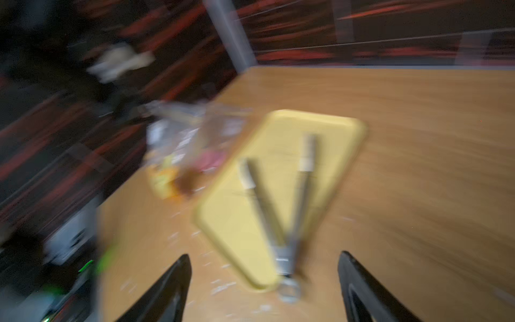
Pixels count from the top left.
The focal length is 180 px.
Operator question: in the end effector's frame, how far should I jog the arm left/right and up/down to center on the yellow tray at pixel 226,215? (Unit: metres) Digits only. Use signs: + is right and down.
(-0.065, 0.145)
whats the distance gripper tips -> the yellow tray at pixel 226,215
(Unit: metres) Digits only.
0.247
